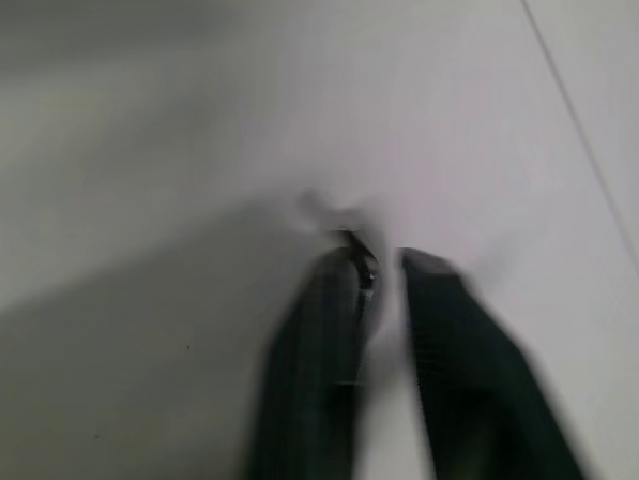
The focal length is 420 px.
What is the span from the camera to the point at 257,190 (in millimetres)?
95

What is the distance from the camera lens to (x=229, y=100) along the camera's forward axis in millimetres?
95

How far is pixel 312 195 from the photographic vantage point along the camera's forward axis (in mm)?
103

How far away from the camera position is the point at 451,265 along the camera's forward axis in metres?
0.088

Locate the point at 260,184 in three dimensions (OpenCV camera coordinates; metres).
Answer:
(-0.013, -0.012, 0.096)

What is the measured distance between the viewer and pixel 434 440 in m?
0.072

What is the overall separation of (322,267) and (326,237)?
0.020m

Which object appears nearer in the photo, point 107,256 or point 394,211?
point 107,256

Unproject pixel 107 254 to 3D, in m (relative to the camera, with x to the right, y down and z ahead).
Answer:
(-0.041, 0.003, 0.081)

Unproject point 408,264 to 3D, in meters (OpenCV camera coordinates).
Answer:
(0.018, 0.005, 0.087)

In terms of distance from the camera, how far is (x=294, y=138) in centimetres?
10.3

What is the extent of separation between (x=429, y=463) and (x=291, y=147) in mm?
72

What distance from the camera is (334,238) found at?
104mm

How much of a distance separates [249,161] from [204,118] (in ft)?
0.043

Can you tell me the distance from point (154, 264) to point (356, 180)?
0.178 ft

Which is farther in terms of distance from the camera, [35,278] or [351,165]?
[351,165]

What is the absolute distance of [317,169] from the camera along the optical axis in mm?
105

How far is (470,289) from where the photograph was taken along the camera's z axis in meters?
0.081

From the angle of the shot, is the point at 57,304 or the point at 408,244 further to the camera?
the point at 408,244
